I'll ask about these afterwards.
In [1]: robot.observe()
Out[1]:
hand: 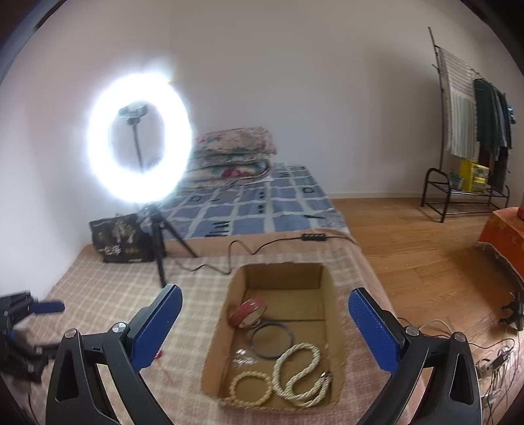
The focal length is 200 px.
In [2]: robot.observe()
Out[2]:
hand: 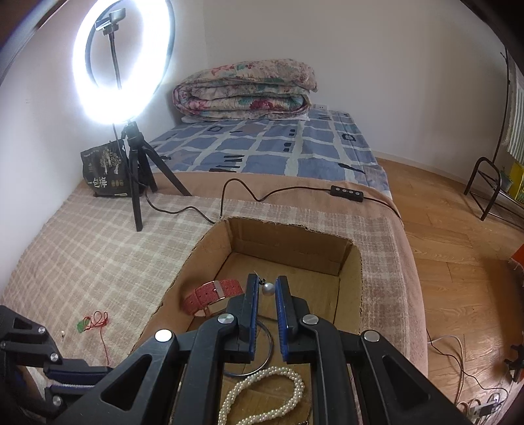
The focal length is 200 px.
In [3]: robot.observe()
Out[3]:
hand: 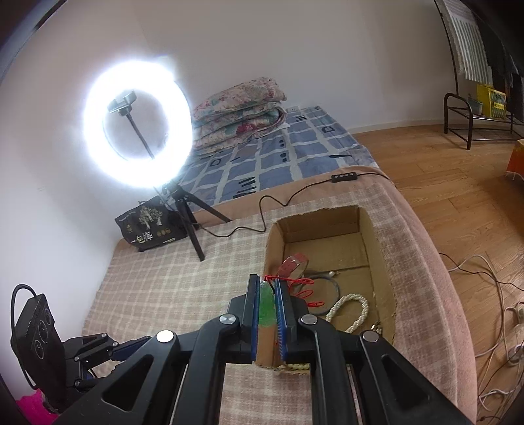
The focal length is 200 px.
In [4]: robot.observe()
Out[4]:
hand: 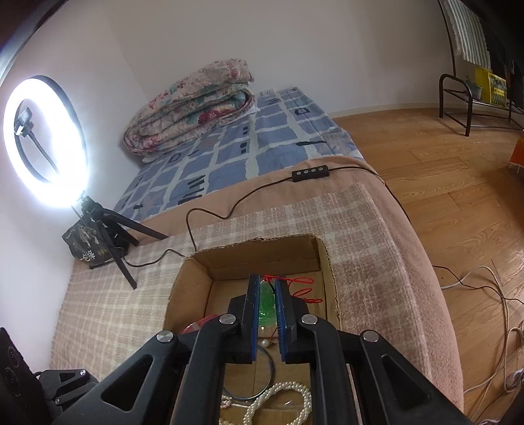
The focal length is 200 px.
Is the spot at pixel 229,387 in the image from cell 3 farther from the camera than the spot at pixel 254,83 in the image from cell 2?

nope

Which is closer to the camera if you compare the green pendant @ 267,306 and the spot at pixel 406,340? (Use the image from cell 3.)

the green pendant @ 267,306

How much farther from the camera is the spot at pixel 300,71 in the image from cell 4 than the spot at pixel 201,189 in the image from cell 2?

61.9 cm

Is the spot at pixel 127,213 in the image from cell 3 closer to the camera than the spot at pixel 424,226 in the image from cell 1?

yep

